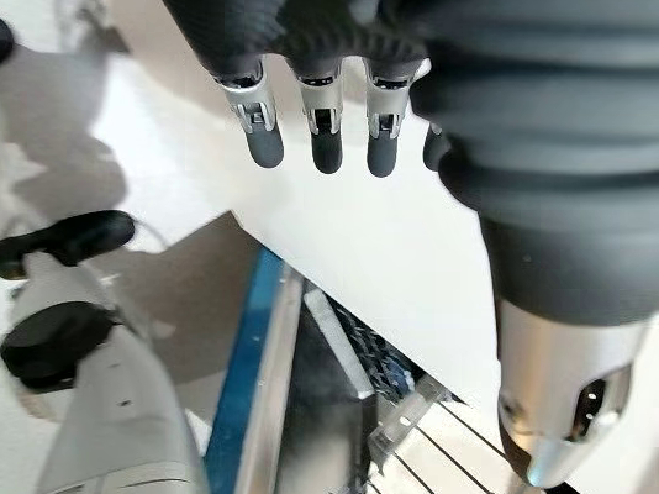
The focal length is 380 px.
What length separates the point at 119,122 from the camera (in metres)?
0.57

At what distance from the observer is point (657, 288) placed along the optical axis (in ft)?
0.18

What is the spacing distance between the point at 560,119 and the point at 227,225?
0.68 m

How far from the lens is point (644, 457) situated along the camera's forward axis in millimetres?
182

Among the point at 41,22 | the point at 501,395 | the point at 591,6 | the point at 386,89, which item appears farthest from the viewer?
the point at 41,22

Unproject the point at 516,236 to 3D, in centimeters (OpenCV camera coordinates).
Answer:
(3.0, -0.2, 5.9)

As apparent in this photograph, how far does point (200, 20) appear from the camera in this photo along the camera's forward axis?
83mm

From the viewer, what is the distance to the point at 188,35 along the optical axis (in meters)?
0.09

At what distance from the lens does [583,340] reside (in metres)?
0.06

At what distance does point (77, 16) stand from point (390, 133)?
0.54 m

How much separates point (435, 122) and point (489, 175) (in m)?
0.01

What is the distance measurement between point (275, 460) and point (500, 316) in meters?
0.35

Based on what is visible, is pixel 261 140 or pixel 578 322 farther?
pixel 261 140

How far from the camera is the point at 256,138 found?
0.538ft

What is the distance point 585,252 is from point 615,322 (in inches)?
0.58

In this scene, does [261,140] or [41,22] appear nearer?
[261,140]

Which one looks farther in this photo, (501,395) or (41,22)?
(41,22)

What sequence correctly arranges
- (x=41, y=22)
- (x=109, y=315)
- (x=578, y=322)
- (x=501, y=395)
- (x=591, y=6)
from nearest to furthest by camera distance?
(x=591, y=6) → (x=578, y=322) → (x=501, y=395) → (x=109, y=315) → (x=41, y=22)

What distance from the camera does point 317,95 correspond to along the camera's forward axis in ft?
0.48

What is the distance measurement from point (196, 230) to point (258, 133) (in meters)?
0.55

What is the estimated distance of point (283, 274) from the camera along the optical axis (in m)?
0.53

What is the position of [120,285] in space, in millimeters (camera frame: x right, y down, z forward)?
(-338, 64, 648)

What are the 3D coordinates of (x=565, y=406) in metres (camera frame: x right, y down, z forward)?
(0.045, 0.031, 0.071)
